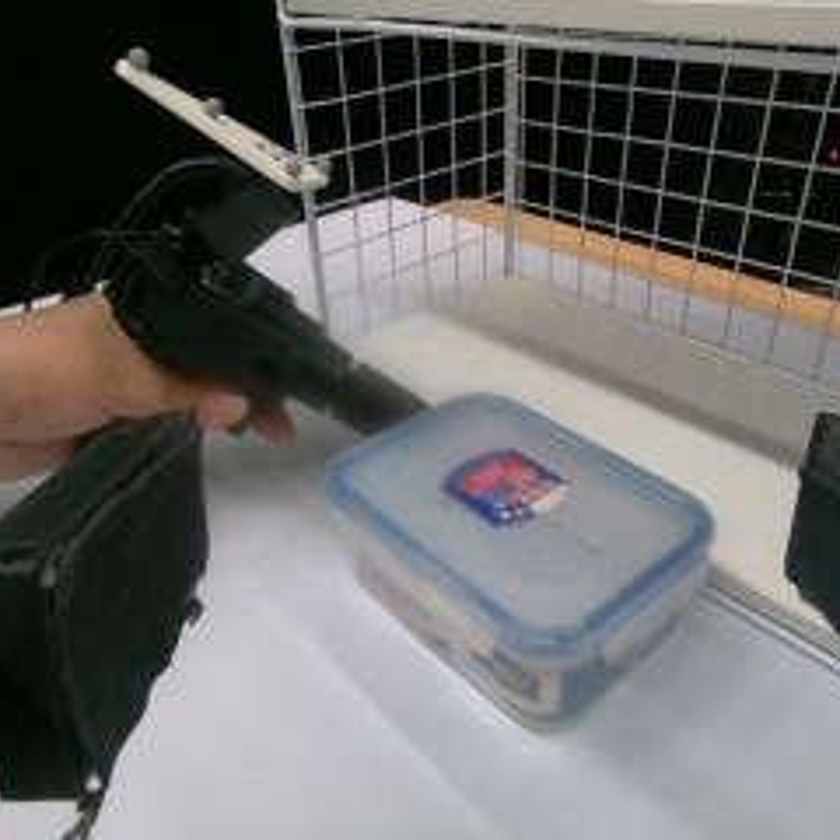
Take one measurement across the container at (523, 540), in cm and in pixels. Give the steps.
Actual span ≈ 9.5 cm
Opposite edges: (420, 641), (590, 441)
Span in pixels = sqrt((590 - 420)^2 + (641 - 441)^2) = 262 px
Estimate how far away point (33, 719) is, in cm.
6.6
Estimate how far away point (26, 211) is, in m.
0.78
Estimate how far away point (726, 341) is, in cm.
42.6
